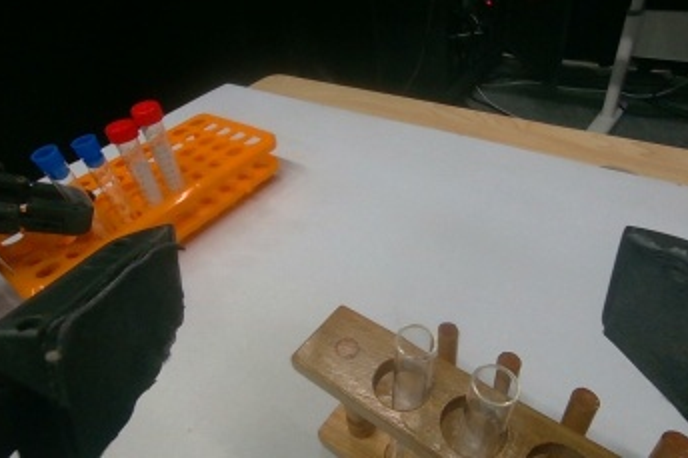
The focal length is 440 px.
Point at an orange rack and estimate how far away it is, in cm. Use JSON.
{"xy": [223, 149], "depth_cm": 41.8}
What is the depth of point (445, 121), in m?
0.541
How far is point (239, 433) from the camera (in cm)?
24.8
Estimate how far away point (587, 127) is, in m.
1.610
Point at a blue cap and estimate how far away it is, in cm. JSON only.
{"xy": [47, 157], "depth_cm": 28.4}
